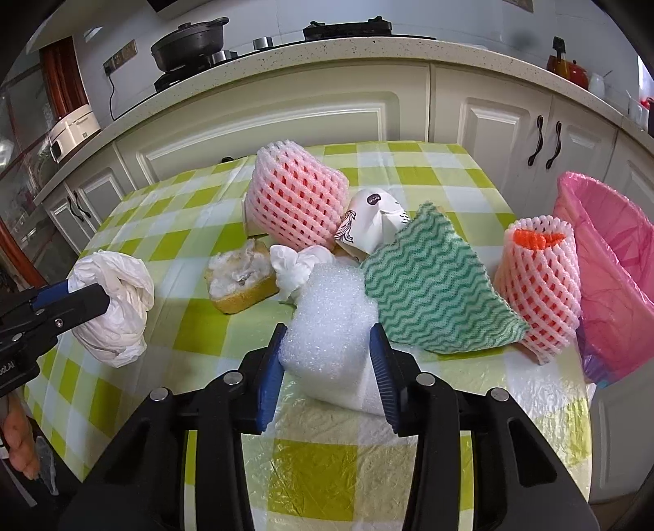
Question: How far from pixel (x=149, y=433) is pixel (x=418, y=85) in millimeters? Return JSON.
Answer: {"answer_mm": 519}

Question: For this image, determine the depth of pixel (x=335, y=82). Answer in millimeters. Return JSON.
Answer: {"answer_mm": 351}

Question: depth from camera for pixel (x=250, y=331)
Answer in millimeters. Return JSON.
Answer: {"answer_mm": 200}

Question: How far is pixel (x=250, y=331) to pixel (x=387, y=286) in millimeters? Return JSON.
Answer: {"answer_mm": 117}

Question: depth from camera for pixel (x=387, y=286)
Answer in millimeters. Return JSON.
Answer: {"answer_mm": 164}

